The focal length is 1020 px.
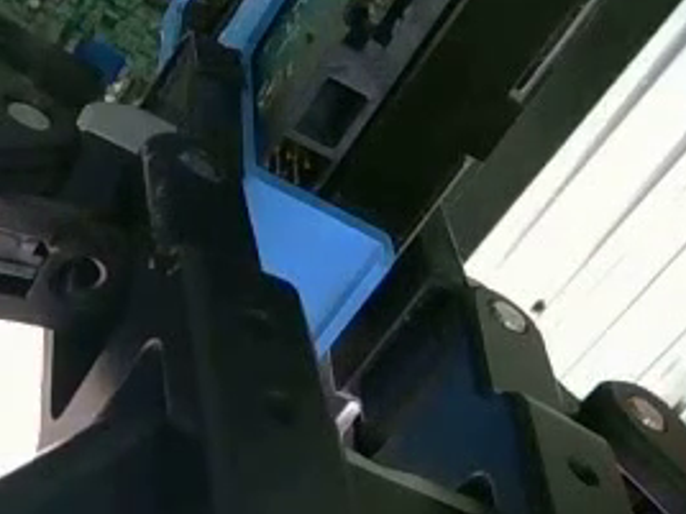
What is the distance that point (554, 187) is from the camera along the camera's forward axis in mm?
546

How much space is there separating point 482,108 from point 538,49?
1.0cm

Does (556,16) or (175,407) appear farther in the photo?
(556,16)

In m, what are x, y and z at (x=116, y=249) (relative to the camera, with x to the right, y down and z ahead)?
(-0.025, -0.001, 0.112)

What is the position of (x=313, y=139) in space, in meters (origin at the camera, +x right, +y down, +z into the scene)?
(-0.004, -0.016, 0.134)

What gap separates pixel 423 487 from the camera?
9.7 centimetres

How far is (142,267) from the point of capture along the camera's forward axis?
107 millimetres

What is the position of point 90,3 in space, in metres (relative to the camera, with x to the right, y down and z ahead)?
(-0.115, -0.116, 0.450)

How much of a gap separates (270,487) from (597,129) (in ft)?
1.571

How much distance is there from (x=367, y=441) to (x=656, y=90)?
0.430 m

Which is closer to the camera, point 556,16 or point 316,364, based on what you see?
point 316,364

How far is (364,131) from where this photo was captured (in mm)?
134

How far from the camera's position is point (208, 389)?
0.082 meters

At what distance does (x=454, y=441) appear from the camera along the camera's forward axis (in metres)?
0.116

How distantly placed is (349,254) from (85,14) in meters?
0.363

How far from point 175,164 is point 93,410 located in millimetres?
29

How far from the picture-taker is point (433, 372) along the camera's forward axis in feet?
0.416

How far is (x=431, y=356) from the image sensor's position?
12.9cm

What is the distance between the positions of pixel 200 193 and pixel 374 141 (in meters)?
0.032

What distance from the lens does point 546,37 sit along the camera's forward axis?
0.421 feet
